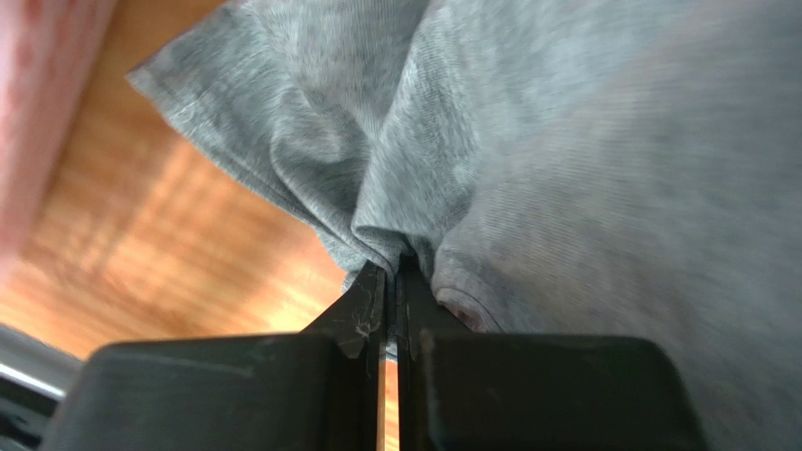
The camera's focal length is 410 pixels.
aligned with the grey t-shirt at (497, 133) within 1.3 inches? (Y/N)
Answer: N.
